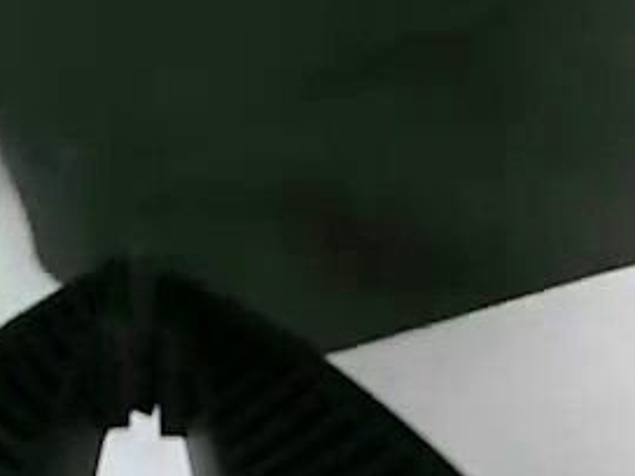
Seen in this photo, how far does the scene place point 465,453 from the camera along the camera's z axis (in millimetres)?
187

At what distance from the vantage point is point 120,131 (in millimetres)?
151

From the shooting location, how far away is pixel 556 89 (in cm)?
15.5

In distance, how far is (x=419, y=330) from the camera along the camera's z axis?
173mm

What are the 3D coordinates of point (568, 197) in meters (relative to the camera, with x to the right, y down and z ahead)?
(0.038, -0.006, 0.164)

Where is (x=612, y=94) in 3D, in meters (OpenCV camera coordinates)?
(0.042, -0.021, 0.157)

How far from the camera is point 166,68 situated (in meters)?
0.147

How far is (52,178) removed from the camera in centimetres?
15.3

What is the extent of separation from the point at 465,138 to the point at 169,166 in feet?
0.144

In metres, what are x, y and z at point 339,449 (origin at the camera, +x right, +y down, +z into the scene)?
(0.002, 0.019, 0.098)

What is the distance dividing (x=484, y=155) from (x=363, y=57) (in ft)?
0.080

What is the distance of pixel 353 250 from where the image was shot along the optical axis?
6.47 inches

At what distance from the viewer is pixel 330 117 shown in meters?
0.153

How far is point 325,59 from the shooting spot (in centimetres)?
14.9

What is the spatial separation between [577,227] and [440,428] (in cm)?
4.2
